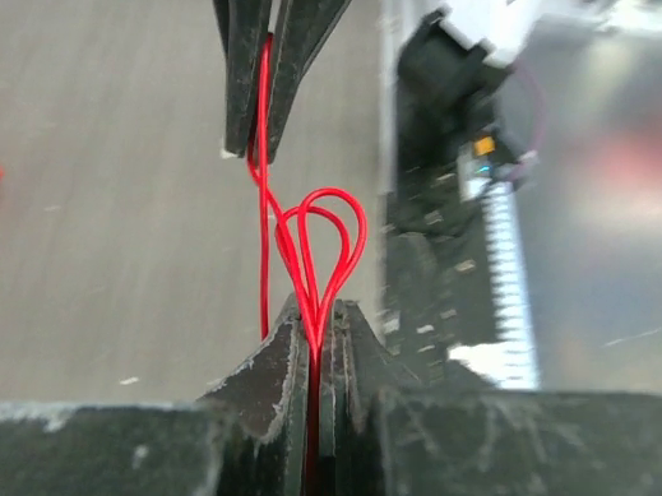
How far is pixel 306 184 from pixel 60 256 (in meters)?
0.22

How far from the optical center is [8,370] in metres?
0.41

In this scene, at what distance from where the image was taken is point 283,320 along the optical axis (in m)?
0.12

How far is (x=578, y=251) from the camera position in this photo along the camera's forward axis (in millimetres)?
527

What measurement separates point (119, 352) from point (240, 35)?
34.4cm

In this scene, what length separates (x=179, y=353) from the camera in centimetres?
42.9

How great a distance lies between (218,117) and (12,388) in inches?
11.83

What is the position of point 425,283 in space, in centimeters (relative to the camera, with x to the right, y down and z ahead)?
(8.4, 3.1, 48.8)

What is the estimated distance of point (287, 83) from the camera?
0.14 m

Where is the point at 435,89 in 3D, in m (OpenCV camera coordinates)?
(0.084, -0.128, 0.442)

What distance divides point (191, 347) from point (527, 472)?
0.42 m

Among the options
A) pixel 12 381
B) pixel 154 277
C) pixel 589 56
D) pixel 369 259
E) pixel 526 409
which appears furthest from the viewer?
pixel 589 56

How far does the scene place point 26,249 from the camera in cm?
45.4

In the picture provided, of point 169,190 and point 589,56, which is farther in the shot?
point 589,56

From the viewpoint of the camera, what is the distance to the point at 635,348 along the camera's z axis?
0.48 metres

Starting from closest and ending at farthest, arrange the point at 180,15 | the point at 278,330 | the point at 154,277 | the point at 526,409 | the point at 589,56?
the point at 526,409, the point at 278,330, the point at 154,277, the point at 180,15, the point at 589,56

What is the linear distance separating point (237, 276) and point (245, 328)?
0.156 feet

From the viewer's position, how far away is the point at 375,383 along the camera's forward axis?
0.280 ft

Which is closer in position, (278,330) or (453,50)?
(278,330)

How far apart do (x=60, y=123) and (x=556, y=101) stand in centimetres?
53.0

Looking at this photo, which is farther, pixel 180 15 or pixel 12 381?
pixel 180 15

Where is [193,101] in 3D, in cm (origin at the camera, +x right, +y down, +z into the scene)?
(-13.9, -14.9, 55.6)

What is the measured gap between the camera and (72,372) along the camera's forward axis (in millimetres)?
411
